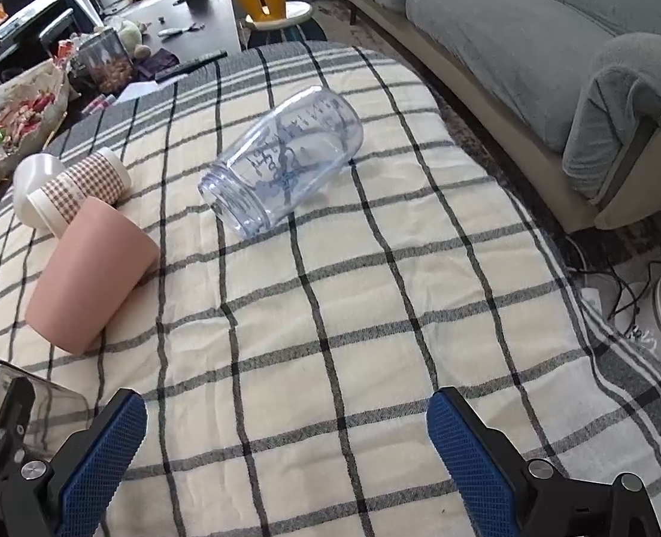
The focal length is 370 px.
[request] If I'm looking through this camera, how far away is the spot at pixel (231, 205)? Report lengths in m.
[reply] 0.238
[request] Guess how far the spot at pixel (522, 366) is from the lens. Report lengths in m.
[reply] 0.206
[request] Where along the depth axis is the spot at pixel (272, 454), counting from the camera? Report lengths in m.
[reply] 0.195
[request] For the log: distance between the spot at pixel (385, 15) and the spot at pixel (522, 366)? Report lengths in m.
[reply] 1.331
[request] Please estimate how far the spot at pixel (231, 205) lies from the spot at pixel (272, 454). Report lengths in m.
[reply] 0.161
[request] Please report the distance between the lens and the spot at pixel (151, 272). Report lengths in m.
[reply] 0.272
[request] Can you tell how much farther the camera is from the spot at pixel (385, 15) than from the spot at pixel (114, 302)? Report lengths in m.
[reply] 0.869
